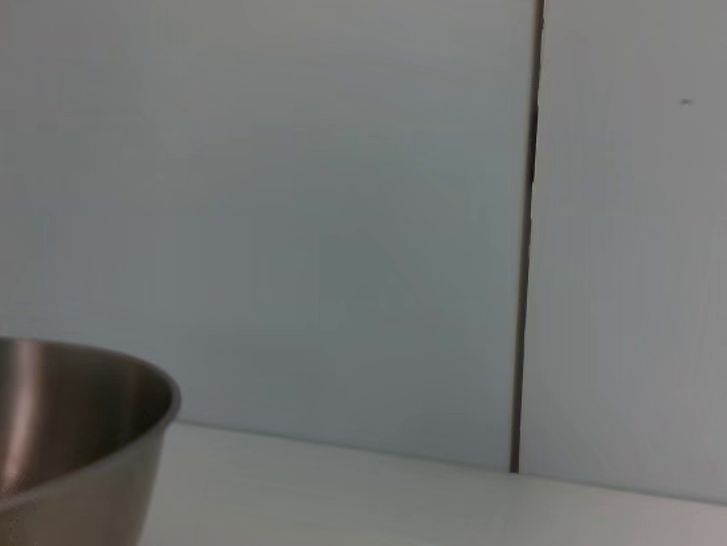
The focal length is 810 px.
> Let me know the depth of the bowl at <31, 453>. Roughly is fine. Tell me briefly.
Roughly 33 cm from the viewpoint.
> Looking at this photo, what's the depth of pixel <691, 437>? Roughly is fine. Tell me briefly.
I'd say 43 cm.
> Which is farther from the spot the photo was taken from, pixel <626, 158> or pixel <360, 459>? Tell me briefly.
Pixel <360, 459> is the more distant one.
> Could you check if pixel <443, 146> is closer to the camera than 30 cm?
No
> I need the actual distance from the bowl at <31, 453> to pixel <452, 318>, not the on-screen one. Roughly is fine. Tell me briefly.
I'd say 23 cm.
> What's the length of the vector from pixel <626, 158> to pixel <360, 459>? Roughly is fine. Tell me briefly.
About 23 cm, straight-line.
